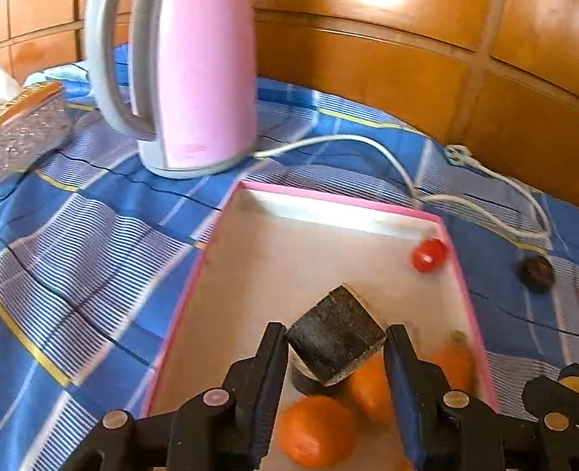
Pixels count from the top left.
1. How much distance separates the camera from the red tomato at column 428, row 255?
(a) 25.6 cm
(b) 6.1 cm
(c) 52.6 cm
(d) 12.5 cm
a
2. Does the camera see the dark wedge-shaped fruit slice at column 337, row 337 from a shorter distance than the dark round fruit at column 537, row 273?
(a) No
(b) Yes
b
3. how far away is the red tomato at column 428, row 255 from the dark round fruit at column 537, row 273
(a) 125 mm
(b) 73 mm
a
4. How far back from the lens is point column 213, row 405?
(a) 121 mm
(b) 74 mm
b
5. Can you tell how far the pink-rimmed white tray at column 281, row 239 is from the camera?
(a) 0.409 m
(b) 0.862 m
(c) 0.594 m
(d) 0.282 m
d
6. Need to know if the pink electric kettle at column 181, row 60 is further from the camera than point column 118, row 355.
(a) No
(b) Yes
b
